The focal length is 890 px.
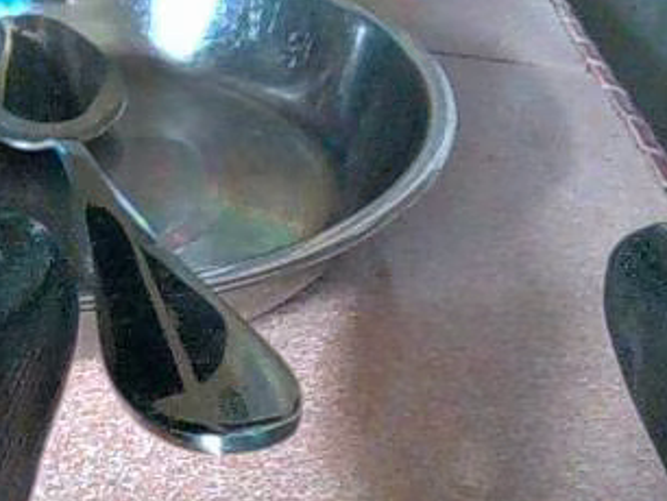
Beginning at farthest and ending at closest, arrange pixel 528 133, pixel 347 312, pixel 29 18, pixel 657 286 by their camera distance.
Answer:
pixel 528 133, pixel 29 18, pixel 347 312, pixel 657 286

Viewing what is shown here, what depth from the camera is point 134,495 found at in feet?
0.440

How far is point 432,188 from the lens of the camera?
0.221m

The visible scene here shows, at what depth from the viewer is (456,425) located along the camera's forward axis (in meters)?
0.156

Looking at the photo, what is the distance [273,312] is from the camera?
173 mm

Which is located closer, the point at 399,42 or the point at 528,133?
the point at 399,42

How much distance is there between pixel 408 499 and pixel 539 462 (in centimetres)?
2.6

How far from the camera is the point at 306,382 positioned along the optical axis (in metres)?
0.159

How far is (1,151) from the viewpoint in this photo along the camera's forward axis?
198mm

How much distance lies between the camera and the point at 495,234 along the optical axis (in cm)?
20.8

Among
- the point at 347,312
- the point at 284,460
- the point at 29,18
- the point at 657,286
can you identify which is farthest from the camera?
the point at 29,18

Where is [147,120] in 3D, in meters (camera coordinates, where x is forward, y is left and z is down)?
(0.212, 0.046, -0.032)

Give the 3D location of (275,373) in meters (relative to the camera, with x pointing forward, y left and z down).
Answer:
(0.100, 0.007, 0.014)

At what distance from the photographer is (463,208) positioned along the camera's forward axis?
215 mm

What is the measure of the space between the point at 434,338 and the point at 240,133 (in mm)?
75

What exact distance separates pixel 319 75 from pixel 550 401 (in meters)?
0.105

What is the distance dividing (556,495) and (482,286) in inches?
2.17

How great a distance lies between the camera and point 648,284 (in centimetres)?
9.3

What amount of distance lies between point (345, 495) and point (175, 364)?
2.01 inches

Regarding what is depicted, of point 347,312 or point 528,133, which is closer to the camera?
point 347,312

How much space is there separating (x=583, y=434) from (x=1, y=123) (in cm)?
13.8

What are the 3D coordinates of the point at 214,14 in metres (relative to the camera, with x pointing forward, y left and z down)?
(0.230, 0.032, -0.063)
